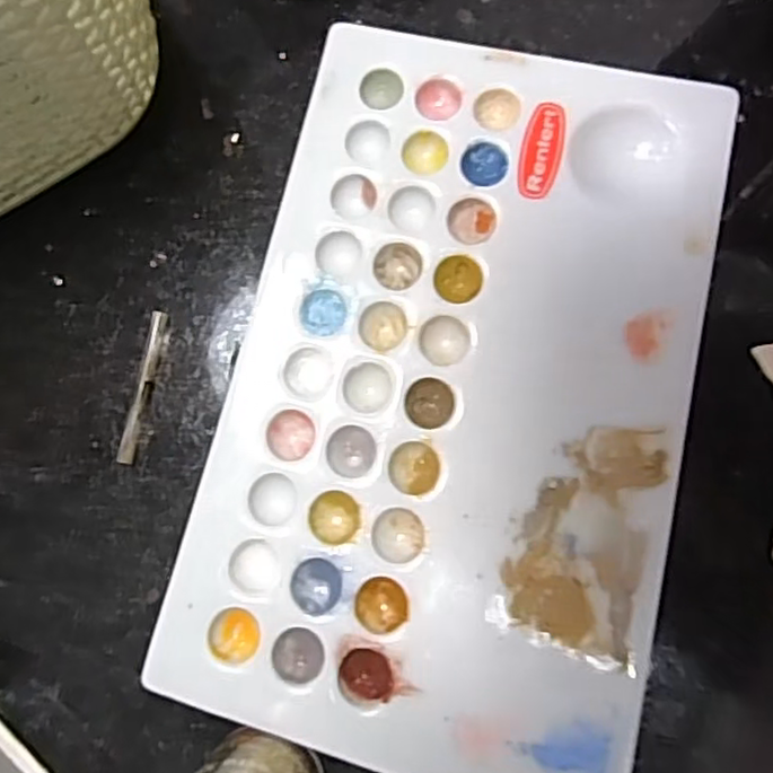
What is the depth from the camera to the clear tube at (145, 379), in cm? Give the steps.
Opposite edges: (164, 312), (125, 466)
True size parallel to the image plane ≈ 3.7 cm
Size in pixels = √((164 − 125)² + (466 − 312)²) = 159 px
Focal length ≈ 740 px
Distance = focal length × true size ÷ size in pixels = 740 × 3.7 ÷ 159 = 17.2 cm
